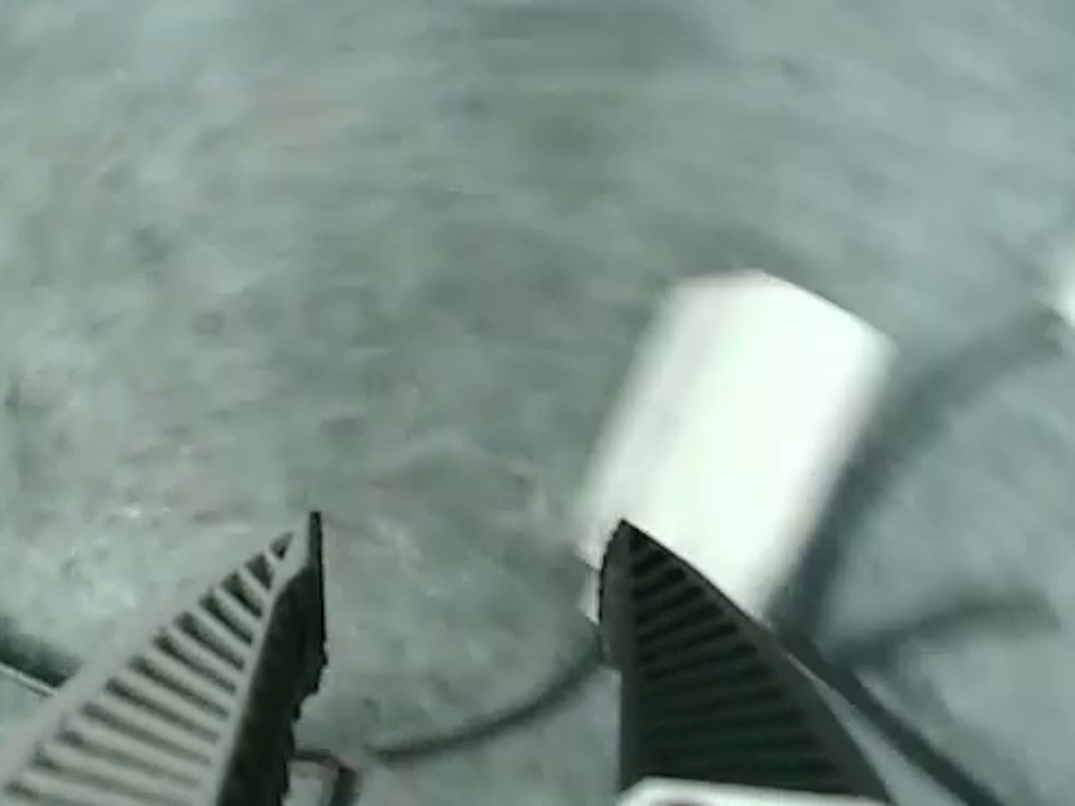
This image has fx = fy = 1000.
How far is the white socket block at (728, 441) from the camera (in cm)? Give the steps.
Physical size ≈ 3.6 cm
Opposite edges: (621, 396), (832, 486)
Apparent size = √((832 − 621)² + (486 − 396)²) = 229 px
Distance from the camera = focal length × physical size ÷ apparent size = 1000 × 3.6 ÷ 229 = 15.7 cm
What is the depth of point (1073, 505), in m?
0.16
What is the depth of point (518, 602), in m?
0.15
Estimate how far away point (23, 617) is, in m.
0.14
